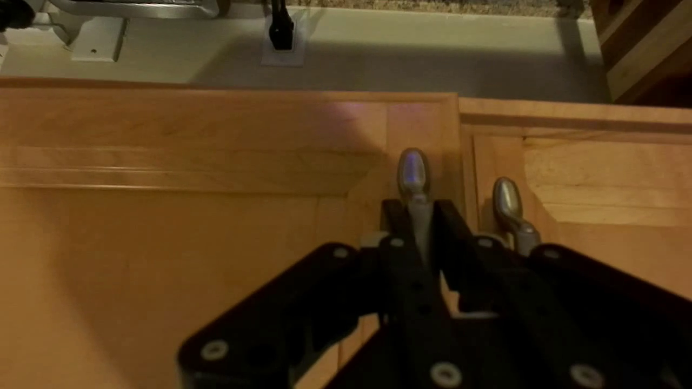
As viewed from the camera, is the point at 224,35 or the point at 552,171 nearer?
the point at 552,171

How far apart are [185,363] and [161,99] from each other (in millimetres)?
169

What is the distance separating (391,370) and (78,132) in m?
0.207

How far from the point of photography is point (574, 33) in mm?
661

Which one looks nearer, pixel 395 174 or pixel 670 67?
pixel 395 174

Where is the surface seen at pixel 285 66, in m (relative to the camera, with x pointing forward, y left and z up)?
(0.636, 0.101, 0.208)

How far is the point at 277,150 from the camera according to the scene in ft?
0.663

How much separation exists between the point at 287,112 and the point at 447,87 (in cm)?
47.9

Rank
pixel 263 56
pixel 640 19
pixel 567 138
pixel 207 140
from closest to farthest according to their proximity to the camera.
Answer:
pixel 207 140 < pixel 567 138 < pixel 640 19 < pixel 263 56

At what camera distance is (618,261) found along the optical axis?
21.3 cm

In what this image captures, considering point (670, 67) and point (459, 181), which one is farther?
point (670, 67)

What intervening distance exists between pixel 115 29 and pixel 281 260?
0.652m

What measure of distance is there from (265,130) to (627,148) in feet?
0.670

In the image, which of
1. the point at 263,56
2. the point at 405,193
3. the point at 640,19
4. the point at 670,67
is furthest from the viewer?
the point at 263,56

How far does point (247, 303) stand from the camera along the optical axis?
9.7 centimetres

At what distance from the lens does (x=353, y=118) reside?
0.204 meters

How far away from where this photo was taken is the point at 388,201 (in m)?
0.164

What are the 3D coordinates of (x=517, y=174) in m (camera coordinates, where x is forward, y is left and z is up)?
(0.222, -0.094, 0.012)

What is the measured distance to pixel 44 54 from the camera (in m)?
0.640

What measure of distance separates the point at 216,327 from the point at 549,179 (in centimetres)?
19.8

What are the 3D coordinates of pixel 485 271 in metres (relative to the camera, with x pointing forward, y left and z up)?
(0.110, -0.038, -0.021)

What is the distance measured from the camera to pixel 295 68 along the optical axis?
0.637 m

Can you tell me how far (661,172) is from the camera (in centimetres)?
22.3
